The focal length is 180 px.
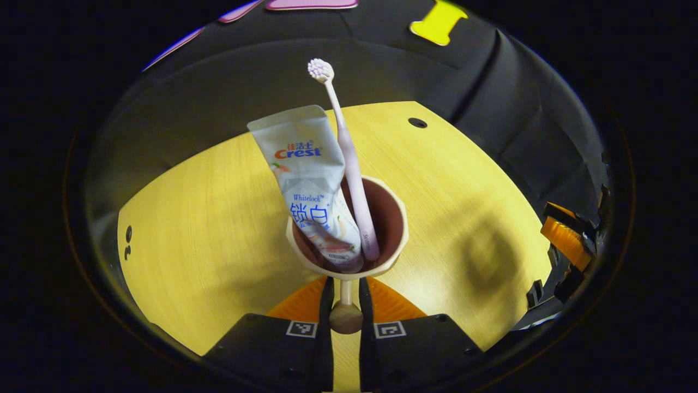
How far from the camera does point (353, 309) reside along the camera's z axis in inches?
3.59

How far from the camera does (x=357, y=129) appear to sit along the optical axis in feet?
1.135

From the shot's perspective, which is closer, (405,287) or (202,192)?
(405,287)

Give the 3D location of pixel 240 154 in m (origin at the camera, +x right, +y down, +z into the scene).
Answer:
(-0.217, -0.108, 0.291)

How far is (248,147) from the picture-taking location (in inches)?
11.86

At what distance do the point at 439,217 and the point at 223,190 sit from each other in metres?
0.368

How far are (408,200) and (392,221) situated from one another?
6.22 inches

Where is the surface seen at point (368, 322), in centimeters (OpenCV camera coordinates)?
(1.0, 7.0, 6.8)

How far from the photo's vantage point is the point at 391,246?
11.4 centimetres

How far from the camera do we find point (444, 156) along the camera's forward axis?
0.335 meters

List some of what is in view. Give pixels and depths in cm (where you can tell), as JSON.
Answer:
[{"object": "beige cup", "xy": [390, 227], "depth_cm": 12.7}, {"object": "white toothpaste tube", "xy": [308, 180], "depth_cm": 8.5}, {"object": "pale pink toothbrush", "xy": [349, 164]}]

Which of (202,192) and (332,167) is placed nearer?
(332,167)

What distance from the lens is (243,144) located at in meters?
0.305

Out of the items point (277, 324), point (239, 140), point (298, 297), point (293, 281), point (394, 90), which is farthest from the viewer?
point (394, 90)

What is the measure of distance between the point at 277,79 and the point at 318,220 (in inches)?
12.13

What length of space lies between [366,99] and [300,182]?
0.412m

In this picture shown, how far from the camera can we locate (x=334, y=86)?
29.6cm

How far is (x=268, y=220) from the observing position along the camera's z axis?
230 millimetres
